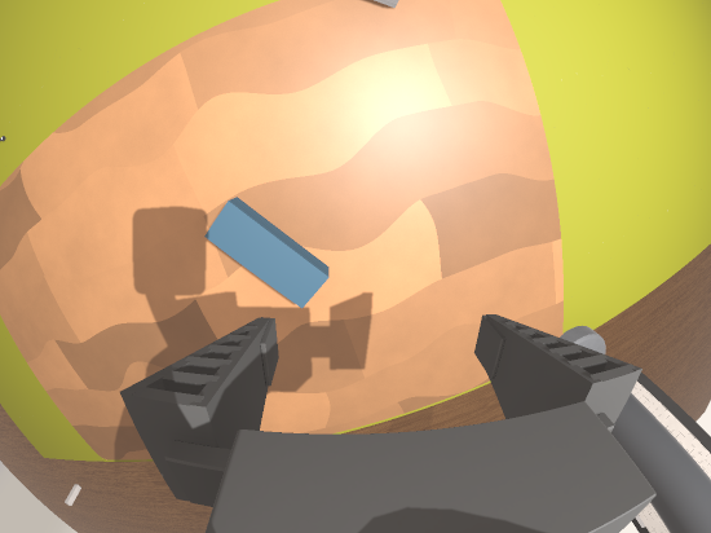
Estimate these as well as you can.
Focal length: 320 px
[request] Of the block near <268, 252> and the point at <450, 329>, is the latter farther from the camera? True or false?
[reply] true
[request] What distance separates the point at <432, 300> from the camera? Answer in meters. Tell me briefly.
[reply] Measured from the camera, the point at <432, 300> is 0.24 meters away.
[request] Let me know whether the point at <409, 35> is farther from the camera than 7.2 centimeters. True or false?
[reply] true
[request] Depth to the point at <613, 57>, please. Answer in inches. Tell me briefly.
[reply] From where the picture was taken, the point at <613, 57> is about 7 inches away.
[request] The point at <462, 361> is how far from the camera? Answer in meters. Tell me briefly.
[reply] From the viewpoint of this photo, the point at <462, 361> is 0.26 meters away.
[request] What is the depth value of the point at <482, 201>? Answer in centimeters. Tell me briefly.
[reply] The point at <482, 201> is at a depth of 22 centimeters.
